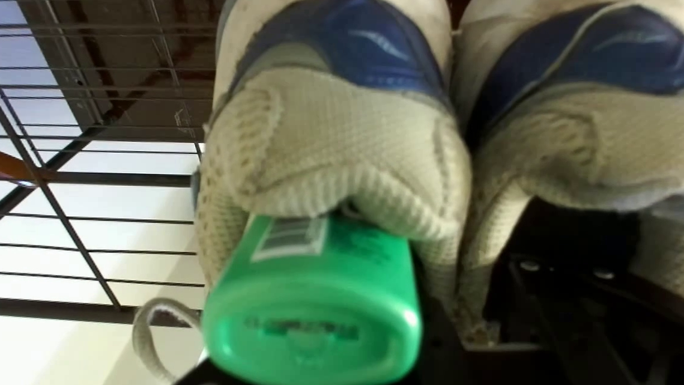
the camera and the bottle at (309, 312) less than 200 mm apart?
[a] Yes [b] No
[a]
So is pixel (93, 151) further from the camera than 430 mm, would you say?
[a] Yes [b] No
[a]
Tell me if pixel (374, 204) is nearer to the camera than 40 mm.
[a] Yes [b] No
[b]
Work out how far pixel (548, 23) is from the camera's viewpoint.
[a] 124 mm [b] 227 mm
[a]
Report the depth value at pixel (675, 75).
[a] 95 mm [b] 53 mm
[a]
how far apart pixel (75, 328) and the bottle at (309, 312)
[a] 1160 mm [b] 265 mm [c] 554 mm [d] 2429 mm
[a]
